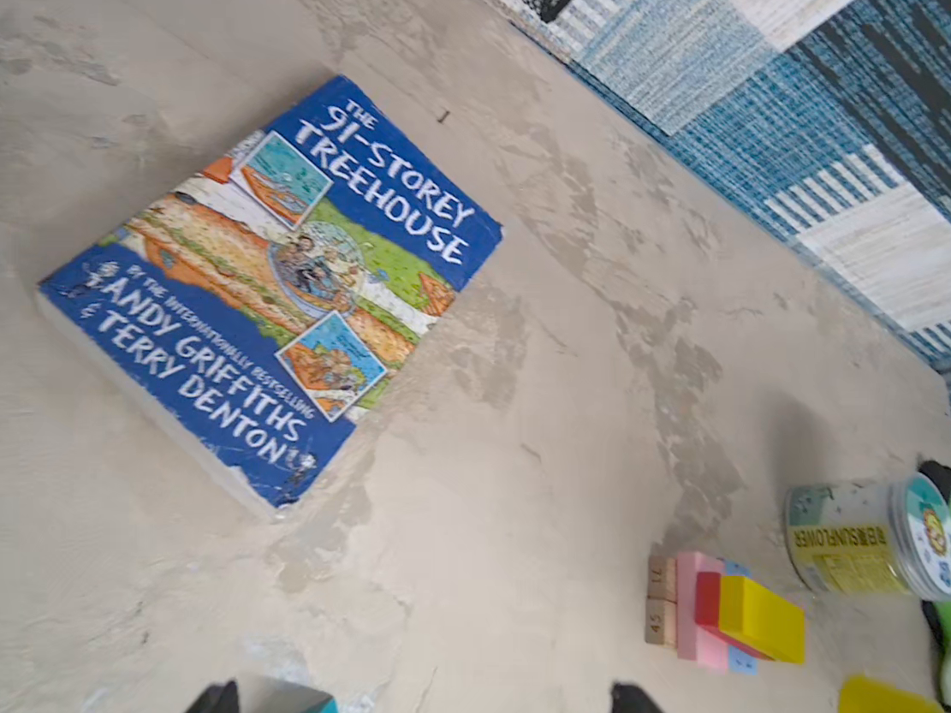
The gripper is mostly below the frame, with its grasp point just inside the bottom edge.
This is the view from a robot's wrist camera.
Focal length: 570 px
What side-to-side motion aligns the claw with the yellow slab near [759, 620]? No need to be exact.
Answer: Right 20 cm
Quick check: fingertips to the yellow slab near [759, 620], along the approach axis, how far? No need to be exact.
Answer: ~16 cm
